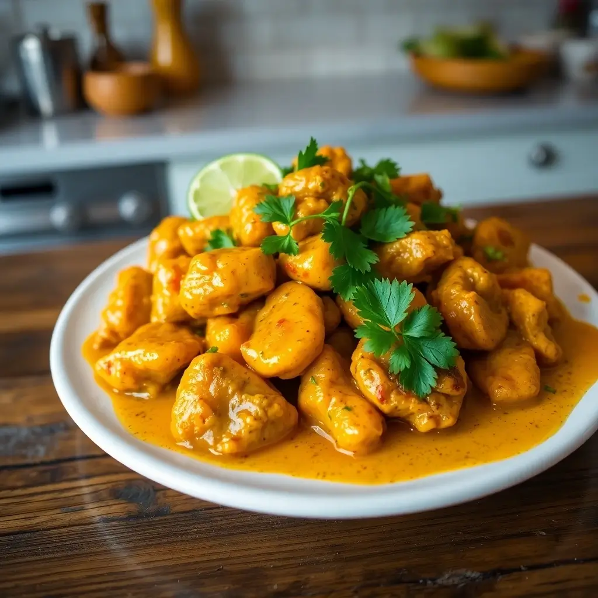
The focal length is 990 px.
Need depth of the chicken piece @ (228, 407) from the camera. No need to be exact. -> 413 mm.
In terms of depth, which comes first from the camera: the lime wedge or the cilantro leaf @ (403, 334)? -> The cilantro leaf.
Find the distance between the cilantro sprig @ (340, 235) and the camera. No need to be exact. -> 432 mm.
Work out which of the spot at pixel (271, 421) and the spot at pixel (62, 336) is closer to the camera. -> The spot at pixel (271, 421).
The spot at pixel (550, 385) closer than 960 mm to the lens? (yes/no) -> Yes.
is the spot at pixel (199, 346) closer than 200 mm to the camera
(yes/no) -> No.
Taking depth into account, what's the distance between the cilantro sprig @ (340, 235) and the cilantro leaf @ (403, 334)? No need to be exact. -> 52 mm.
